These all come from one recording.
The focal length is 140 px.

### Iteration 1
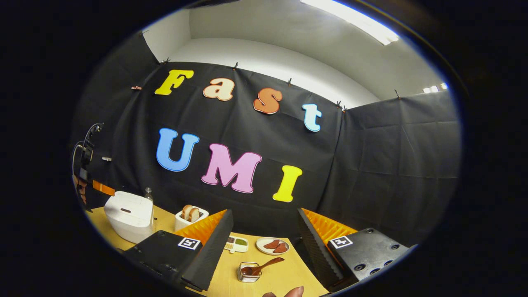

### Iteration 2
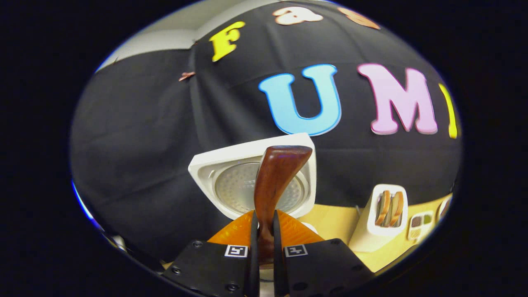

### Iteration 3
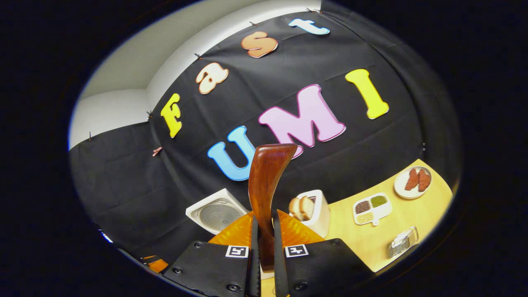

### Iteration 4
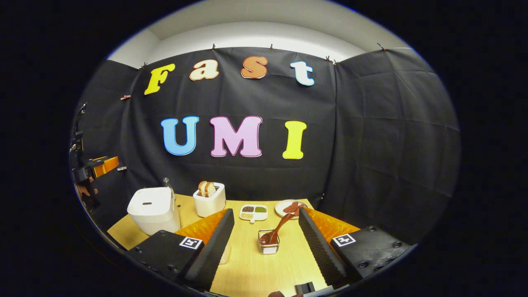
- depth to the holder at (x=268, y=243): 14.9 in
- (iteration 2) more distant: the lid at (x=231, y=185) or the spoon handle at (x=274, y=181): the lid
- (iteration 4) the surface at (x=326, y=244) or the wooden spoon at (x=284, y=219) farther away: the wooden spoon at (x=284, y=219)
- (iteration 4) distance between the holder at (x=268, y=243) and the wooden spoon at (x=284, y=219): 5.0 in
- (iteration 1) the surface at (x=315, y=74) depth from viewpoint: 55.2 in
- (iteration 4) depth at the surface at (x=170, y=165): 32.6 in
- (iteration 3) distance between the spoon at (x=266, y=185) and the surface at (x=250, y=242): 2.1 in
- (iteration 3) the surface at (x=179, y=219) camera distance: 32.2 in
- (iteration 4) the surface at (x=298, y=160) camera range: 37.9 in
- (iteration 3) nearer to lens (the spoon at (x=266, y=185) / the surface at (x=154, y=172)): the spoon at (x=266, y=185)
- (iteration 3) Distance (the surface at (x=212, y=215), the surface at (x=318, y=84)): 32.6 in
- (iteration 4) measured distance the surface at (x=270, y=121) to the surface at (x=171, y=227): 36.8 in
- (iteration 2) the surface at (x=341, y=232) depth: 12.9 in
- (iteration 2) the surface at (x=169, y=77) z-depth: 21.2 in
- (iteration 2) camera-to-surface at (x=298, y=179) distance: 8.7 in
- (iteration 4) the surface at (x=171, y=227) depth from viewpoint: 14.9 in
